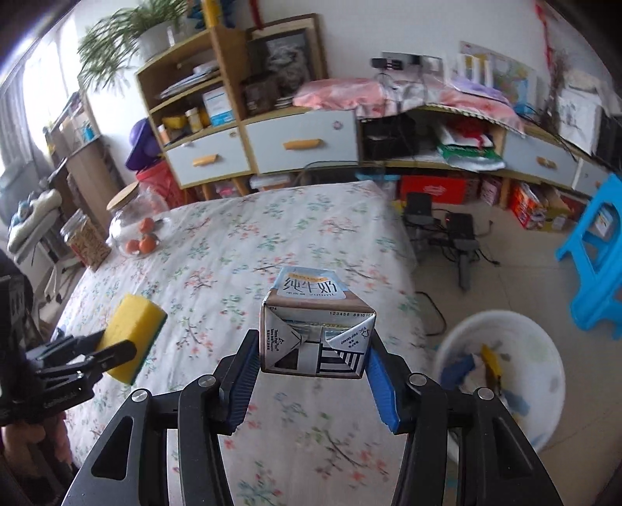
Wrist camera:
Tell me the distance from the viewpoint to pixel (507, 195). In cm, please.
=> approximately 73.4 cm
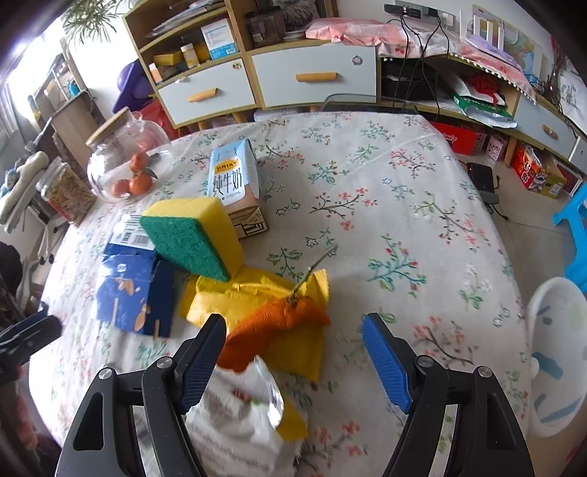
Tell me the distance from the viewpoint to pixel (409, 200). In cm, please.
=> approximately 19.2 cm
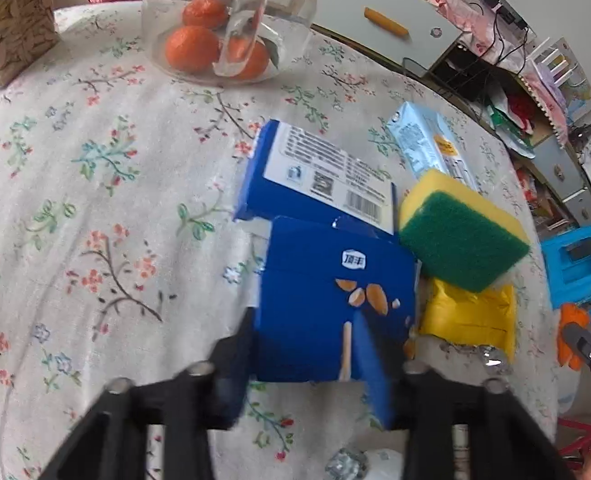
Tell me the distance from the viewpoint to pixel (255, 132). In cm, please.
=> approximately 16.8 cm
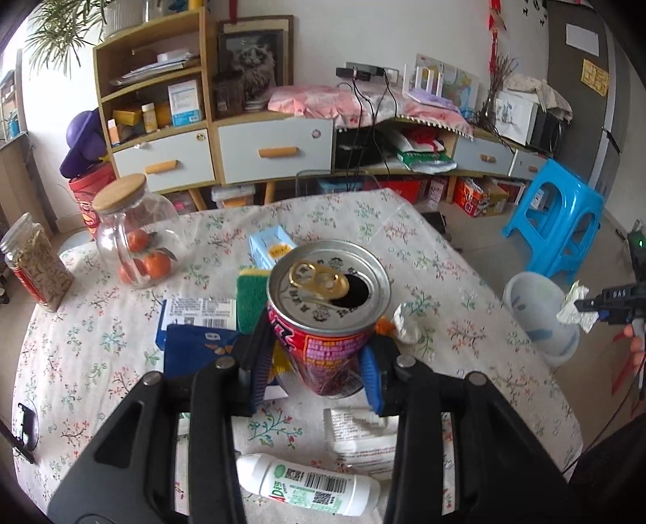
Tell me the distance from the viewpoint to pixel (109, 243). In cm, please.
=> approximately 22.6 cm
